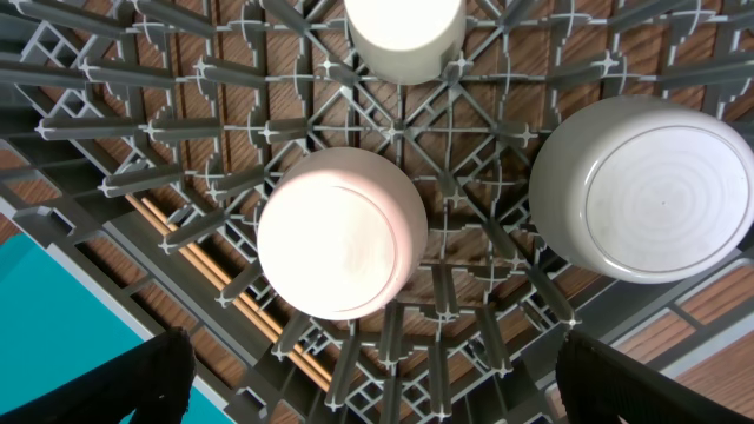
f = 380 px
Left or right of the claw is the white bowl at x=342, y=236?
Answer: Left
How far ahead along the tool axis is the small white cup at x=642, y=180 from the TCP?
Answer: About 4.8 in
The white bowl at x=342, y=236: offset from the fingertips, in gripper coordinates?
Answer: 0.8 in to the left / 1.5 in down / 5.2 in forward
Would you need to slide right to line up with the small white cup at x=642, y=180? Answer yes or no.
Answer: Yes
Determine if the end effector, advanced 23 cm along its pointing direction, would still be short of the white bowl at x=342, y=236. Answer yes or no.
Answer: No
